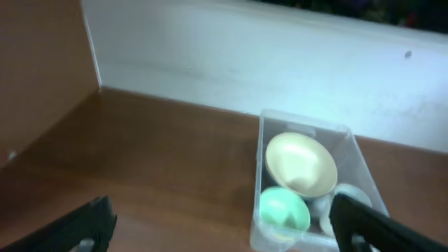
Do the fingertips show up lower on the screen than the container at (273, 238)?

No.

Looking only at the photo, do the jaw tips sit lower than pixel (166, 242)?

No.

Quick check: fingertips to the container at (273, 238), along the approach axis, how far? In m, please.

For the fingertips to be even with the container at (273, 238), the arm must advance 0.228 meters.

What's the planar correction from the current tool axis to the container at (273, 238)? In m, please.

To aim the arm at the container at (273, 238), jog it 0.095 meters right and 0.316 meters down.

